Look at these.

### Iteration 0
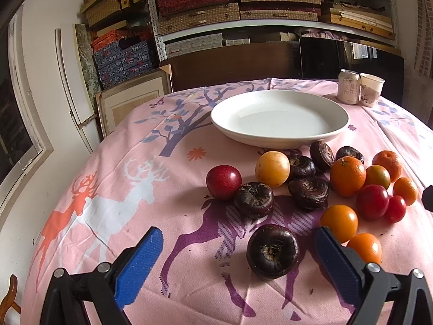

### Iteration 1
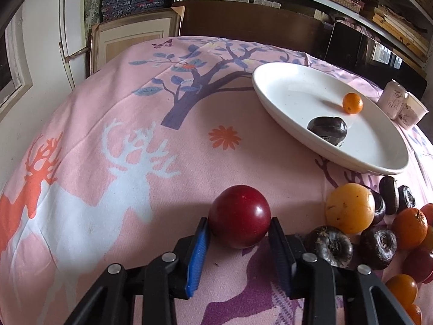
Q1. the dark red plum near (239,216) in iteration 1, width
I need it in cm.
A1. The real width of the dark red plum near (239,216) in iteration 1 is roughly 3.8cm.

